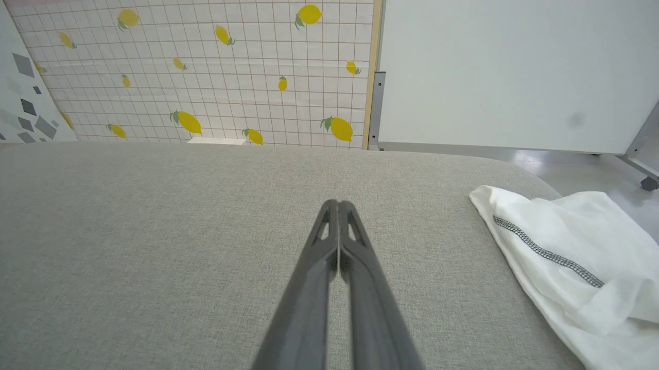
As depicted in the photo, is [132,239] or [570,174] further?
[570,174]

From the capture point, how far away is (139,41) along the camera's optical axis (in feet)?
2.72

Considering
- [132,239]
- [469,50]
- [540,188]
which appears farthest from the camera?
[469,50]

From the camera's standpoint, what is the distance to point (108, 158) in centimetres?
41.4

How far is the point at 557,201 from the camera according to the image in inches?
12.41

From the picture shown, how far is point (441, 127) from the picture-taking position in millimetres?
1083

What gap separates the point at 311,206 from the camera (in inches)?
11.99

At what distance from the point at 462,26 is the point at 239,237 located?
102.8cm

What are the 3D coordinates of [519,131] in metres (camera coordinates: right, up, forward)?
(0.807, 0.229, 1.060)

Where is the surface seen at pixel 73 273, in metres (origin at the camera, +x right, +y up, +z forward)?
(-0.239, -0.082, 0.226)

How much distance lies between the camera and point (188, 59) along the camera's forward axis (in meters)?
0.85

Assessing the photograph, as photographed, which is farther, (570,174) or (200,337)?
(570,174)

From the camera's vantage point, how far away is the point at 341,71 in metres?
0.83

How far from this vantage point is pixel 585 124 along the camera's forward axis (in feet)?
3.33

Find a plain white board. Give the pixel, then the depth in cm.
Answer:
(515, 72), 93.5 cm

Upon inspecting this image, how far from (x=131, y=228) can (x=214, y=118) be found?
2.603 feet

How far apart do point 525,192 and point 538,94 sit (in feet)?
2.92

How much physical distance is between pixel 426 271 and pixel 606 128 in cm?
136.4
